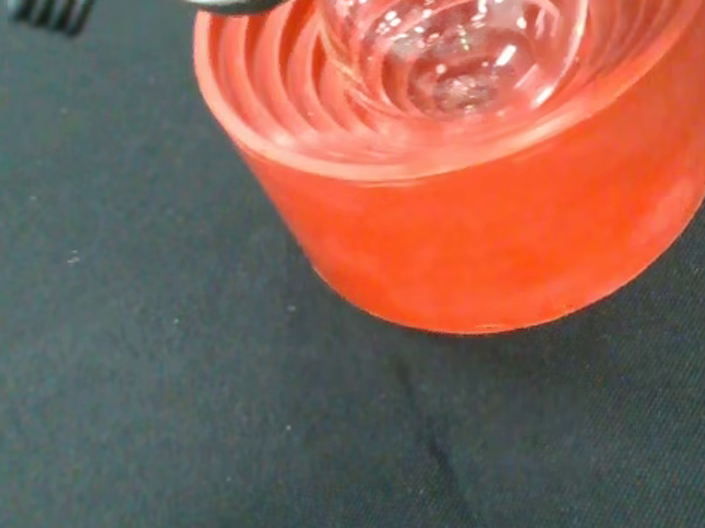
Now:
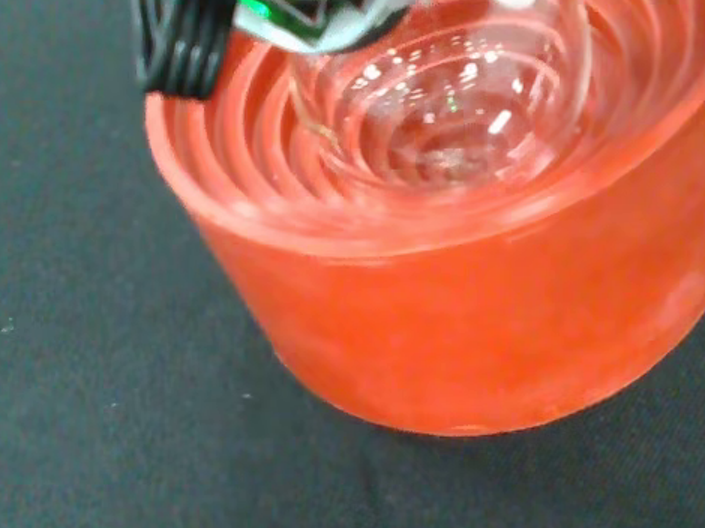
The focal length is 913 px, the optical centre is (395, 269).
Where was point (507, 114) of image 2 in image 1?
[513, 48]
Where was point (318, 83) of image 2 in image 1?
[344, 25]
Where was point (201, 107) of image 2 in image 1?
[241, 50]
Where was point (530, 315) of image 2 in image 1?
[538, 223]
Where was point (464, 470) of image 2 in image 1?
[486, 361]
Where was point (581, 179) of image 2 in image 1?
[580, 103]
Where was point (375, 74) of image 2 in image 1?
[394, 16]
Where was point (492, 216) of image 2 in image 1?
[504, 139]
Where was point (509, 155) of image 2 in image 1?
[516, 84]
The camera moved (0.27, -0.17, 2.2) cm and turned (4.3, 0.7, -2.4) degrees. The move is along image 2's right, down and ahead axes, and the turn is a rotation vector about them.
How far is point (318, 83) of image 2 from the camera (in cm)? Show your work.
Match in image 1: (344, 25)
Lens distortion: small
With the camera's turn undone = (344, 25) rotated by (-4.3, -0.7, 2.4) degrees = (342, 95)
Parallax in x = 342 - 318 = 24 px
Pixels from centre = 342 - 395 = -53 px
Depth = (focal length * move right - pixels from centre * move ahead) / parallax = (913 * 0.27 - (-53) * 2.2) / 24 = (246.51 - (-116.6)) / 24 = 363.11 / 24 = 15.1 cm
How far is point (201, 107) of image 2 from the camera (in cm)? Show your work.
Match in image 1: (241, 50)
Lens distortion: small
With the camera's turn undone = (241, 50) rotated by (-4.3, -0.7, 2.4) degrees = (240, 115)
Parallax in x = 240 - 201 = 39 px
Pixels from centre = 240 - 395 = -155 px
Depth = (focal length * move right - pixels from centre * move ahead) / parallax = (913 * 0.27 - (-155) * 2.2) / 39 = (246.51 - (-341)) / 39 = 587.51 / 39 = 15.1 cm
